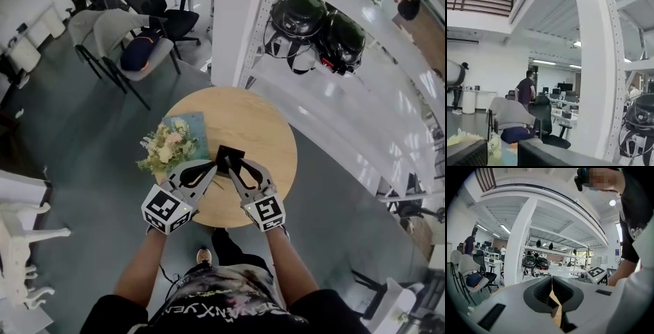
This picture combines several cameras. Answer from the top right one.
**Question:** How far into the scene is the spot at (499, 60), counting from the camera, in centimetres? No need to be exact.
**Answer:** 384 cm

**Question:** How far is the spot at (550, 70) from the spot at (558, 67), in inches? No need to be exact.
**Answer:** 17 in

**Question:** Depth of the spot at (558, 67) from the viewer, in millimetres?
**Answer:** 6001 mm

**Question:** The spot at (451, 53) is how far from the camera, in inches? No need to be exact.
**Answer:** 114 in

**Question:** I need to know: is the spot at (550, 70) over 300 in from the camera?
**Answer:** no

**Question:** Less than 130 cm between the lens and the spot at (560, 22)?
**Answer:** no

